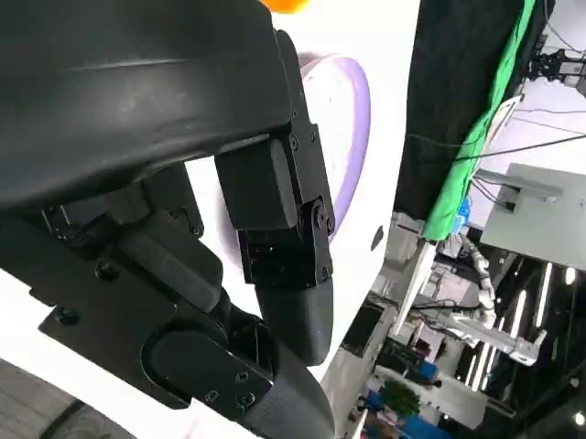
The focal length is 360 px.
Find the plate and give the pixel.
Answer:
(352,120)

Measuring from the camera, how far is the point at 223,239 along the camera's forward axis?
27.0cm

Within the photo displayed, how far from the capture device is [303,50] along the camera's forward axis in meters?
0.260

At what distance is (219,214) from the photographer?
252 mm
